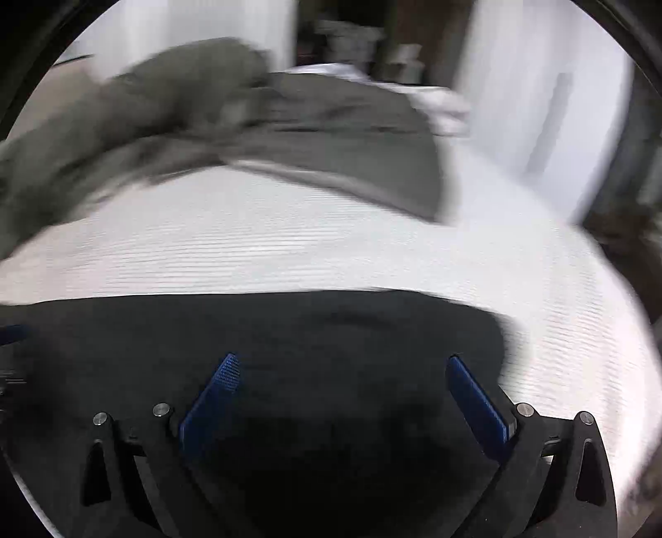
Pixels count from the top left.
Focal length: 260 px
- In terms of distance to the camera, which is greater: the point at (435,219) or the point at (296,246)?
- I think the point at (435,219).
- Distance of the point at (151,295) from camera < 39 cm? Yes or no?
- Yes
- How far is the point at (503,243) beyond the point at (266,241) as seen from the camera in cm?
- I'd say 6.8 cm.
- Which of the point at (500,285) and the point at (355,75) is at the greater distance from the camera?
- The point at (355,75), it's more distant.
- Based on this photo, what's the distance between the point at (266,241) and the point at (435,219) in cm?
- I get 25.8 cm.
